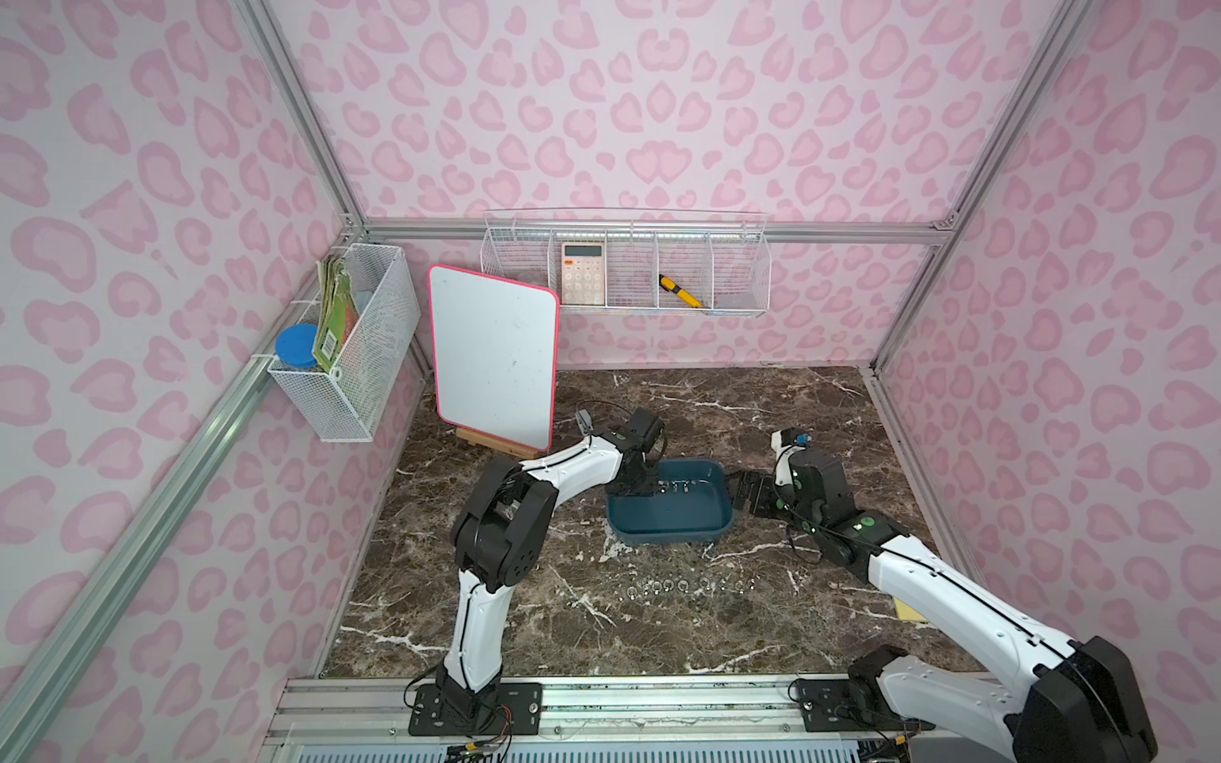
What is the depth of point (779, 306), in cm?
113.9
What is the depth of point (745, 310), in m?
0.985
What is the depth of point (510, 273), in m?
1.028
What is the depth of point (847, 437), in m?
1.086
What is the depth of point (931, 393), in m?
1.084
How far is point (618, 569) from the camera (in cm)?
89.5
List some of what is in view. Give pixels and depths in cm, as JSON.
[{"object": "pink framed whiteboard", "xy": [486, 356], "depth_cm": 136.0}, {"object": "white pink calculator", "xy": [584, 262], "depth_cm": 96.4}]
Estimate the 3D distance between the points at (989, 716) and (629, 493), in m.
0.572
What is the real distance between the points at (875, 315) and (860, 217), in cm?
28.3
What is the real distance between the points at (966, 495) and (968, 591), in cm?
59.6
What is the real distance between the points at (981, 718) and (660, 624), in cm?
46.4
